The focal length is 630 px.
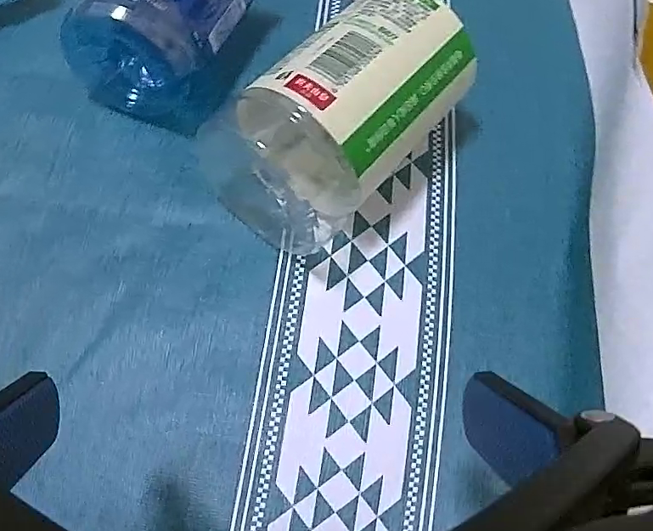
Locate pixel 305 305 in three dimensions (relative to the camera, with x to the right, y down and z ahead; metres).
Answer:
(-0.008, 0.016, 0.248)

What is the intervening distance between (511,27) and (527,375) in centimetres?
19.0

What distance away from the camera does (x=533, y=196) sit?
27.4 centimetres

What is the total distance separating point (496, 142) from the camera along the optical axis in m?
0.285

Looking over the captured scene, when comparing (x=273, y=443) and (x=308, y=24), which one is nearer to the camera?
(x=273, y=443)

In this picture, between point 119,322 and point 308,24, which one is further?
point 308,24

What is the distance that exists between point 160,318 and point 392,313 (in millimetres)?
91

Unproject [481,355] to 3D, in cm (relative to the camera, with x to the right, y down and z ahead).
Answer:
(6.1, 3.5, 24.4)

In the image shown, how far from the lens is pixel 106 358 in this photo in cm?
23.3

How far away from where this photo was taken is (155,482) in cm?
21.5

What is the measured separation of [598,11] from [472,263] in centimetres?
17.1

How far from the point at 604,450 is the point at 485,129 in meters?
0.228

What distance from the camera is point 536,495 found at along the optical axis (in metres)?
0.072

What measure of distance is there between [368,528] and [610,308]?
0.116m

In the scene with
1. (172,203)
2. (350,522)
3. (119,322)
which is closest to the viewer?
(350,522)

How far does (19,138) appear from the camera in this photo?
0.272 meters

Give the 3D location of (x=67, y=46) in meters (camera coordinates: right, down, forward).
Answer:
(-0.113, -0.097, 0.252)

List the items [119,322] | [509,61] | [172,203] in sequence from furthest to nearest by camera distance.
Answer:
[509,61]
[172,203]
[119,322]

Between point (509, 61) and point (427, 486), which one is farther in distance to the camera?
point (509, 61)

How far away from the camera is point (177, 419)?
22.6 centimetres

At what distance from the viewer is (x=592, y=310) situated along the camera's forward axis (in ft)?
0.820

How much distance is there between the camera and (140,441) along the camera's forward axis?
221mm

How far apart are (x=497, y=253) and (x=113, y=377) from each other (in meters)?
0.164
